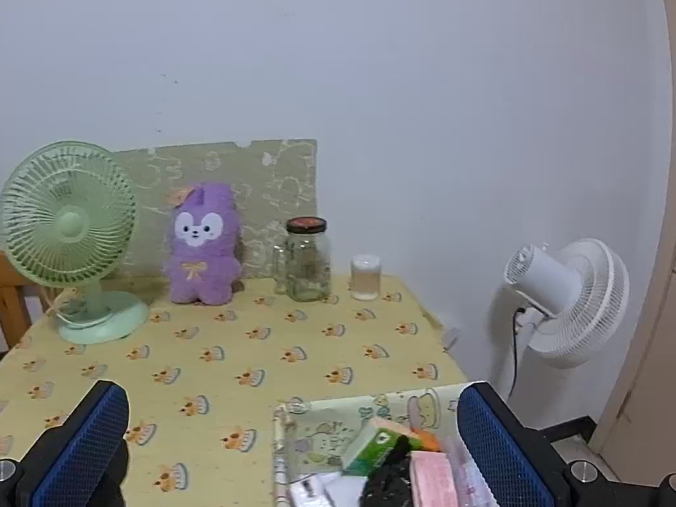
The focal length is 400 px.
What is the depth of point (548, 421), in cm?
108.5
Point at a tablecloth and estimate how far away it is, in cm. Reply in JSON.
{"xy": [230, 364], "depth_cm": 54.8}
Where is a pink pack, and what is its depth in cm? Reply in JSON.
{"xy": [434, 496], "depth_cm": 25.2}
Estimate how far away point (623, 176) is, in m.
0.780
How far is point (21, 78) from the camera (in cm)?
63.6
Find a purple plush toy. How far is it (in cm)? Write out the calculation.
Pixel: (204, 247)
Endpoints: (203, 184), (203, 304)
Span in pixels = 304 − 184 = 120 px
Physical span ≈ 22.7 cm
Distance from the camera = focal length × physical span / span in pixels = 400 × 22.7 / 120 = 75.7 cm
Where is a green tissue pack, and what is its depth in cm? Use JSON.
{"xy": [376, 448], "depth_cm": 30.0}
